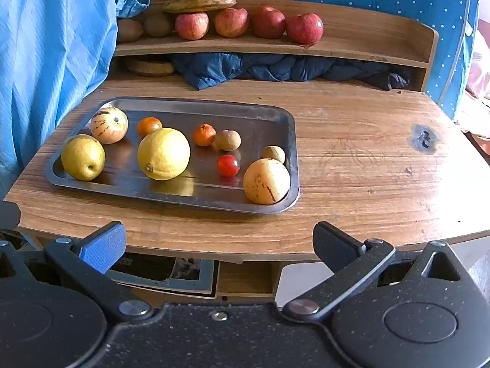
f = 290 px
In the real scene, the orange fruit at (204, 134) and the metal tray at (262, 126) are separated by 0.09 meters, point to point.
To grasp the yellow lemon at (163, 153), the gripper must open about 0.06 meters.
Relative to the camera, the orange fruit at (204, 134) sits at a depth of 0.36 meters.
